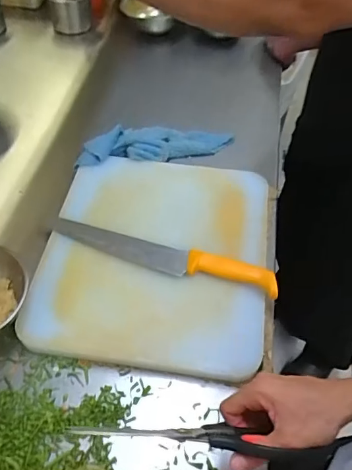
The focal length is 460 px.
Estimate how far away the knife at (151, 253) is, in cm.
69.1
